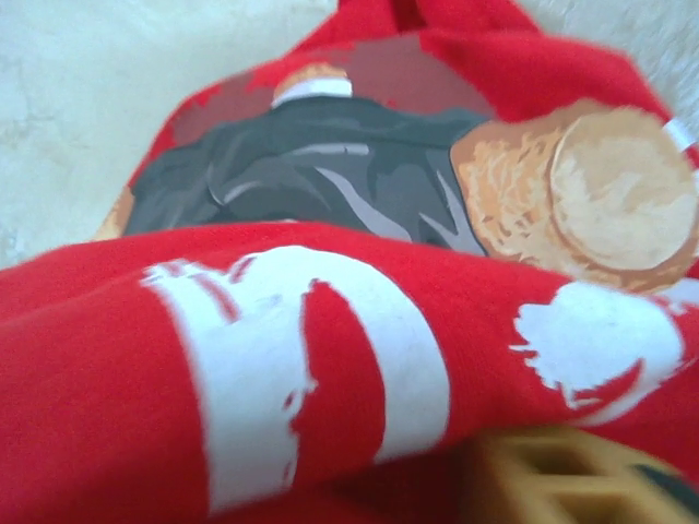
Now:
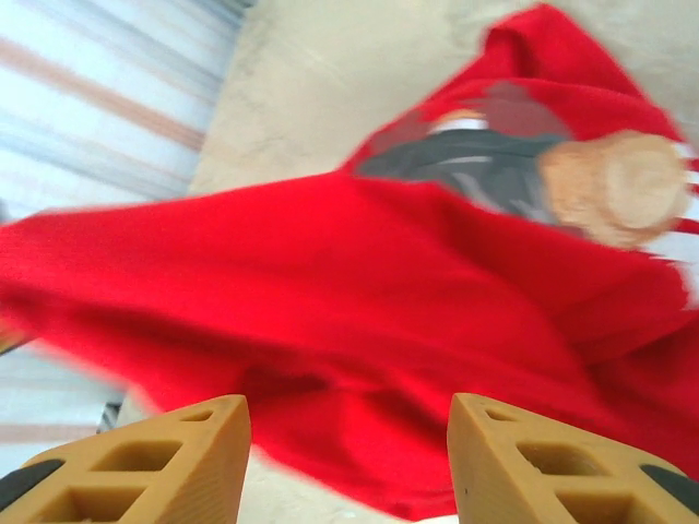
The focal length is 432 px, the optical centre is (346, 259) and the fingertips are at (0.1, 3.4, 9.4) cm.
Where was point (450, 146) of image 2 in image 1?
[306, 127]
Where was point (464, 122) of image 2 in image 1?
[325, 87]
